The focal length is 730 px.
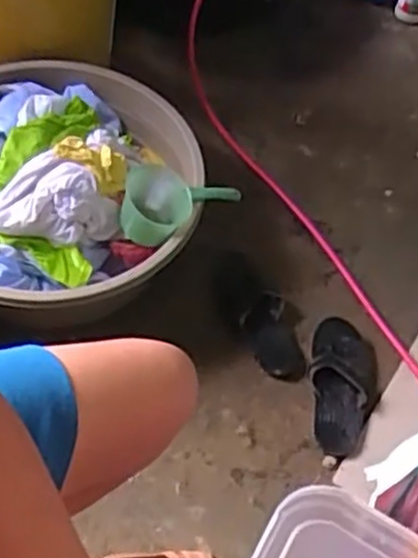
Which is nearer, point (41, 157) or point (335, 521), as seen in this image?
point (335, 521)

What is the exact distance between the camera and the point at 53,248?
137.8 centimetres

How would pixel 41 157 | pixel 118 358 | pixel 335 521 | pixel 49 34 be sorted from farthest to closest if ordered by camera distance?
1. pixel 49 34
2. pixel 41 157
3. pixel 118 358
4. pixel 335 521

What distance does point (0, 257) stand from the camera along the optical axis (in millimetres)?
1336

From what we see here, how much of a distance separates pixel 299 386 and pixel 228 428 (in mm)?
161

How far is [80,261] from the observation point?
1377 millimetres

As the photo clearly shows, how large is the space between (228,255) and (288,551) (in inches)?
43.37

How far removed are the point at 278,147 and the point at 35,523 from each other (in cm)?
146.7

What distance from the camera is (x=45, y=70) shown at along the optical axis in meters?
1.589

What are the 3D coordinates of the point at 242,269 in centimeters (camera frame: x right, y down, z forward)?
(7.0, -2.2, 162.3)

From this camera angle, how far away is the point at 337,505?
0.550m

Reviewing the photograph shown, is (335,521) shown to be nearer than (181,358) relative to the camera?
Yes

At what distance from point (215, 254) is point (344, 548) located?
3.639ft

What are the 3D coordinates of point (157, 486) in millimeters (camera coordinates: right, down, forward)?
(-95, 374, 1342)

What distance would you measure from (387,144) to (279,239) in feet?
1.372

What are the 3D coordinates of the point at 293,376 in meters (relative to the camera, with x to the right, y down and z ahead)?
(0.159, 0.186, 1.445)

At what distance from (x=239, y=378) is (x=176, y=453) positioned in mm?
188

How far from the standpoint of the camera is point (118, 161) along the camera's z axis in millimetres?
1449

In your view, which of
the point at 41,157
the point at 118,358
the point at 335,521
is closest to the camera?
the point at 335,521

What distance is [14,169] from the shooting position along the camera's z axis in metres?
1.386

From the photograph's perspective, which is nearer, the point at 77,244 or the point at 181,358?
the point at 181,358

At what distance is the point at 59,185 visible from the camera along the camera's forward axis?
4.510 ft

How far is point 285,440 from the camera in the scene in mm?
1388
